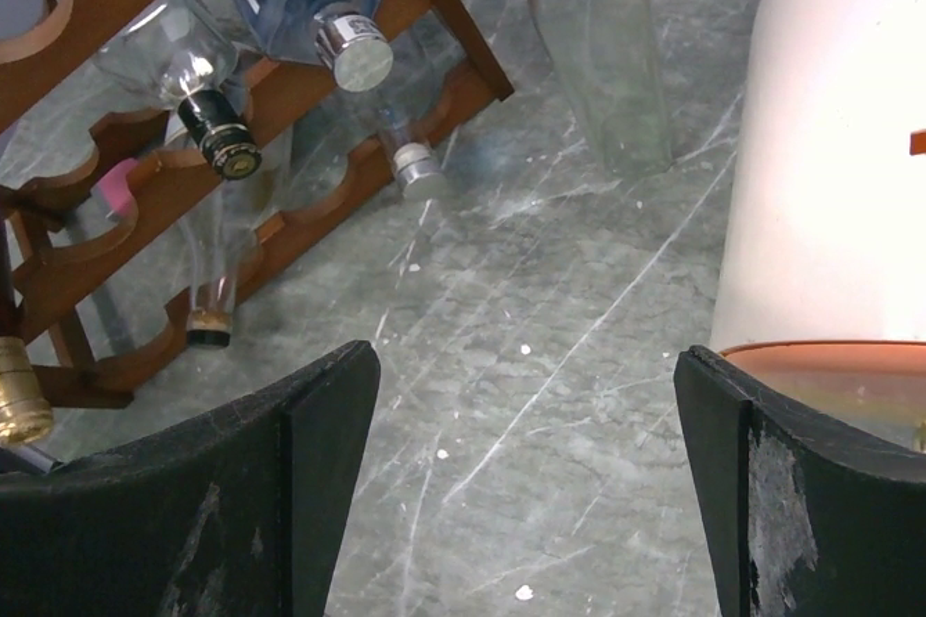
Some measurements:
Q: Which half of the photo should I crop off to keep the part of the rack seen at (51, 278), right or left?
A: right
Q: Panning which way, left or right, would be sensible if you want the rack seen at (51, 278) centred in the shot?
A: left
